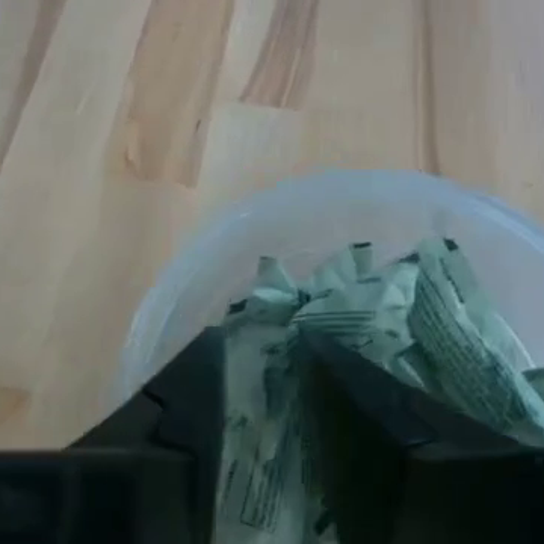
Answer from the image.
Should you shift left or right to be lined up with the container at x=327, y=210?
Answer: Hmm, right.
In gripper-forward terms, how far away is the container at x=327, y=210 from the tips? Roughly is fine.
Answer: Around 0.02 meters to go.
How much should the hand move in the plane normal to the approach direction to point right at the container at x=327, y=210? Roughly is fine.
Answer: Move 0.01 meters right and 0.03 meters up.
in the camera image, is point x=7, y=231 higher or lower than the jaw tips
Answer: Point x=7, y=231 is higher in the camera image.
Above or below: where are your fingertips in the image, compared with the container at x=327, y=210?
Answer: In the image, the fingertips are below the container at x=327, y=210.
